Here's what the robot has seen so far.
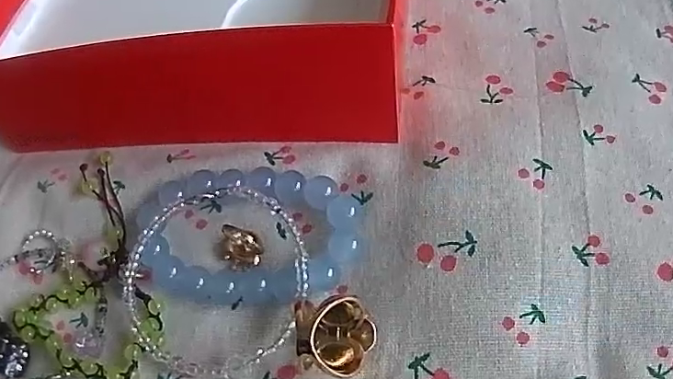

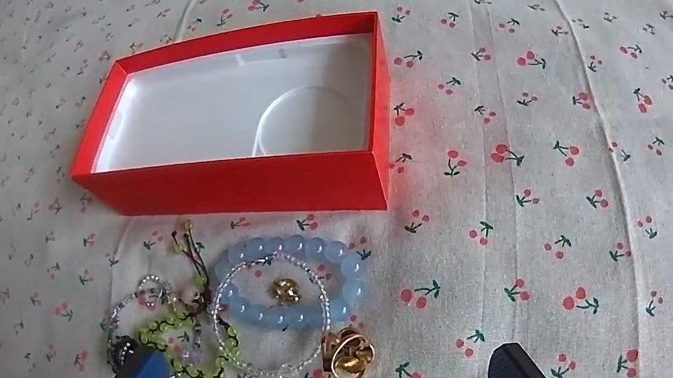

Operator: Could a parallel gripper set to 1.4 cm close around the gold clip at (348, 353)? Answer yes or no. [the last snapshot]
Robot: no
